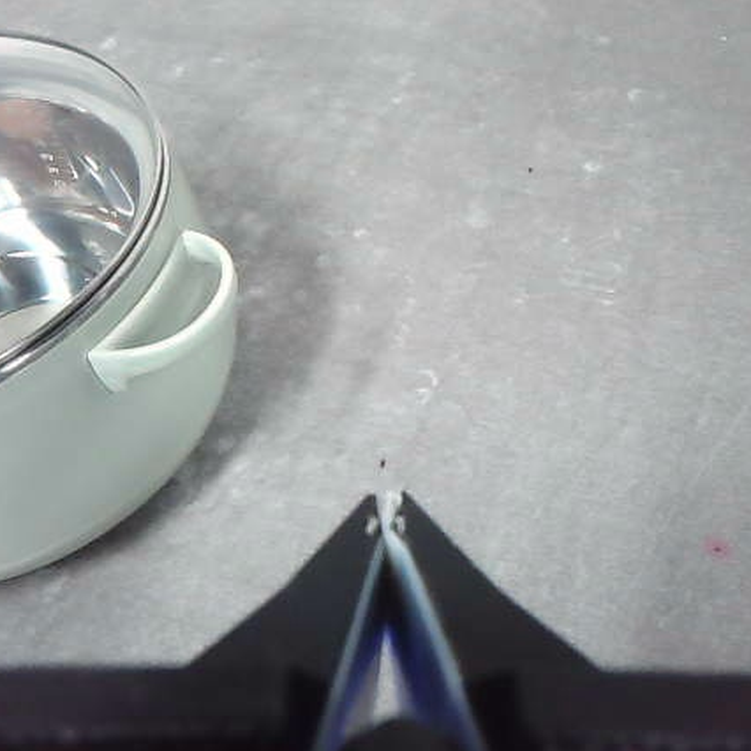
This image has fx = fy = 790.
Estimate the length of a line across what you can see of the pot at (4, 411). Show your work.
Real span ≈ 24.7 cm
Opposite edges: (19, 572), (27, 37)
Span in pixels = √((27 - 19)² + (572 - 37)²) = 535 px
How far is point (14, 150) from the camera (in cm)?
41.9
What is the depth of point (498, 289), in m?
0.46
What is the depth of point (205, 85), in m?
0.61
